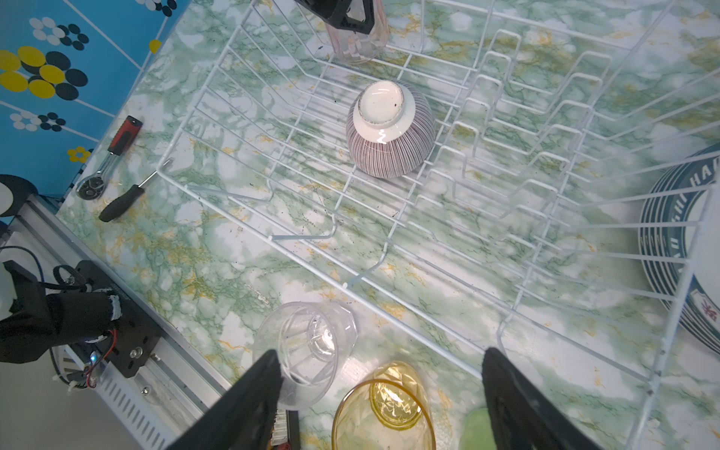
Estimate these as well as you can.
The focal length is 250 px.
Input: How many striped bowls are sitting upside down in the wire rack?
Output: Just one
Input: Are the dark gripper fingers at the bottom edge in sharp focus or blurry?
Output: The dark gripper fingers at the bottom edge are blurry.
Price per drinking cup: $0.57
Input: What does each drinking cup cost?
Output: $0.57
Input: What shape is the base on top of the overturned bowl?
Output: Round
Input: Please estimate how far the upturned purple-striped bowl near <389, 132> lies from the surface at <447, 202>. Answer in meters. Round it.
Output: 0.11
